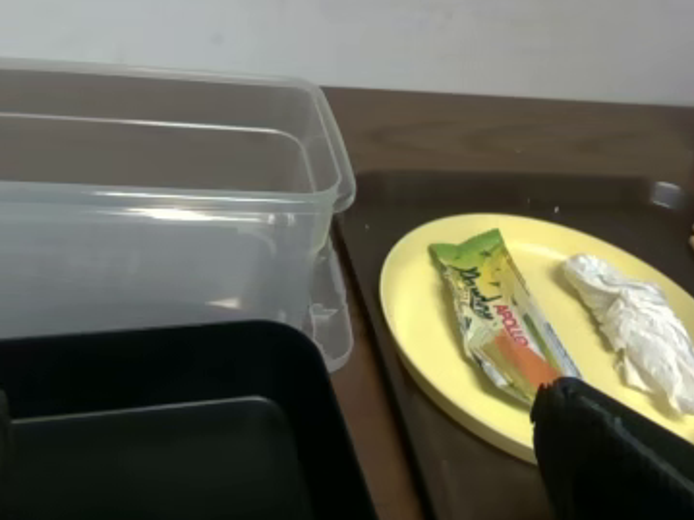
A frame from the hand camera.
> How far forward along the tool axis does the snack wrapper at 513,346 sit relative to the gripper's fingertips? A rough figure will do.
Something like 18 centimetres.
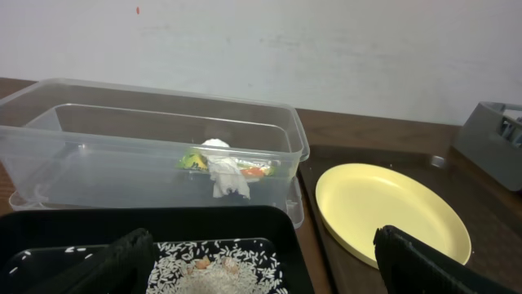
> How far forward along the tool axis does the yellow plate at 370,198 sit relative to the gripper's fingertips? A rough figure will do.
Something like 23 centimetres.
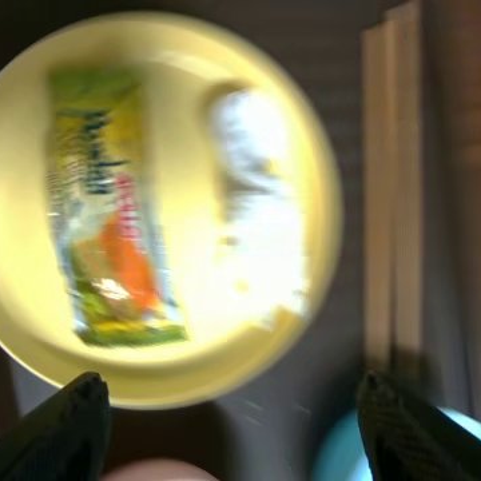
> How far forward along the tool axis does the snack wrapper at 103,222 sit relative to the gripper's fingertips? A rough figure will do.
Something like 11 centimetres.
